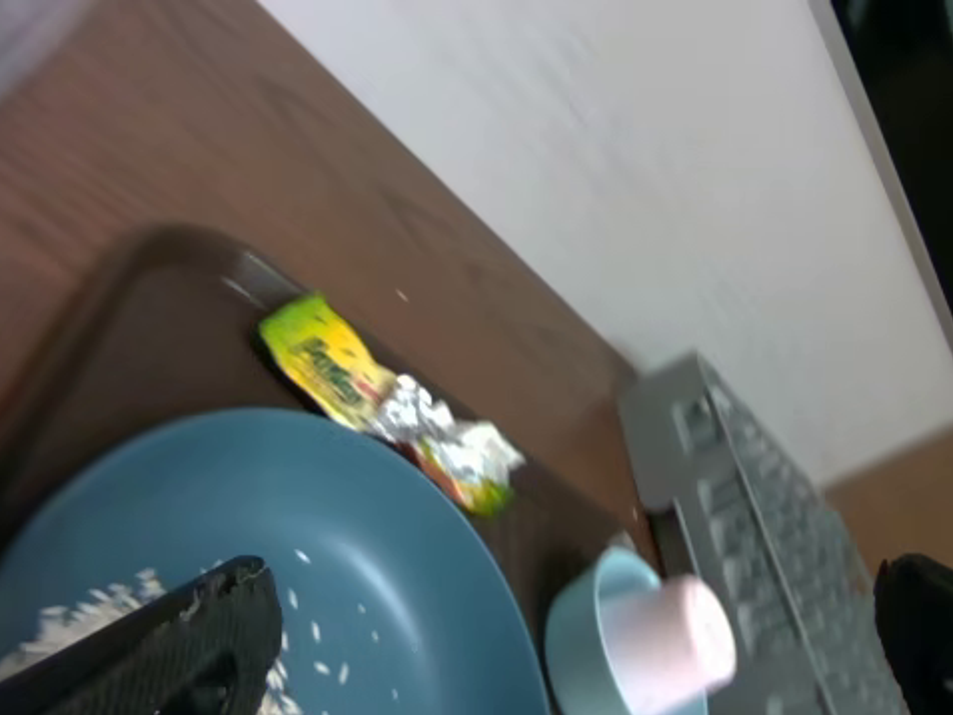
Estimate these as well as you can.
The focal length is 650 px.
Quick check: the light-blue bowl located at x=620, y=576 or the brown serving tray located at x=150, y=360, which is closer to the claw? The brown serving tray is nearer.
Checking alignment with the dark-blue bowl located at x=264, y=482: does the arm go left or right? Left for the dark-blue bowl located at x=264, y=482.
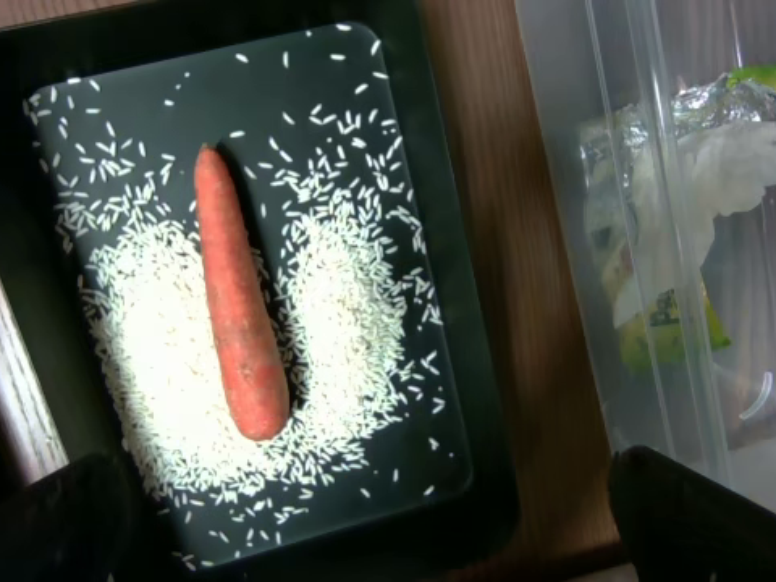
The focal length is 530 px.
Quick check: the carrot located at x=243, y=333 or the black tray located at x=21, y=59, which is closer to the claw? The carrot is nearer.
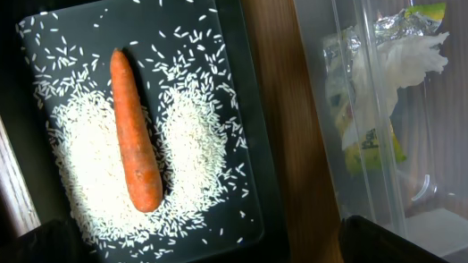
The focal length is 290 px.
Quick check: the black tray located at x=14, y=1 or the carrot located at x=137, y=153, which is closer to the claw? The carrot is nearer.
